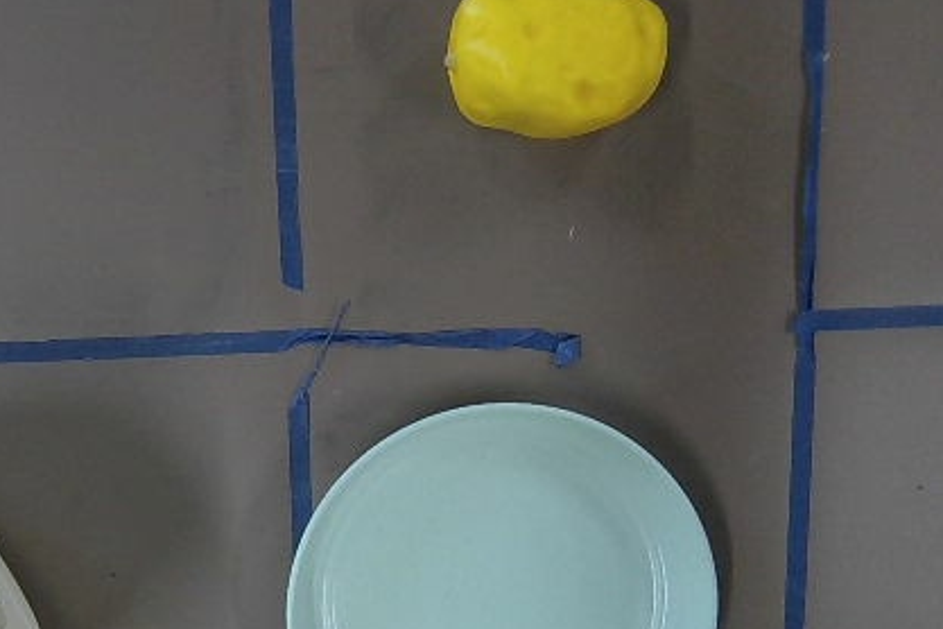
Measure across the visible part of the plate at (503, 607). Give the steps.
Physical size ≈ 19.9 cm
Edges: (288, 609), (715, 609)
Size in pixels = 715 - 288 = 427 px
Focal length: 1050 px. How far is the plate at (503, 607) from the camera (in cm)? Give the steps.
Depth = focal length * physical size / size in pixels = 1050 * 19.9 / 427 = 48.9 cm
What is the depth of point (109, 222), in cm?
48.4
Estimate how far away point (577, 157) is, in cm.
47.9
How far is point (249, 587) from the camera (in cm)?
51.2
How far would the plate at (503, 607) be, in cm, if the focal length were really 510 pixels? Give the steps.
Depth = focal length * physical size / size in pixels = 510 * 19.9 / 427 = 23.8 cm
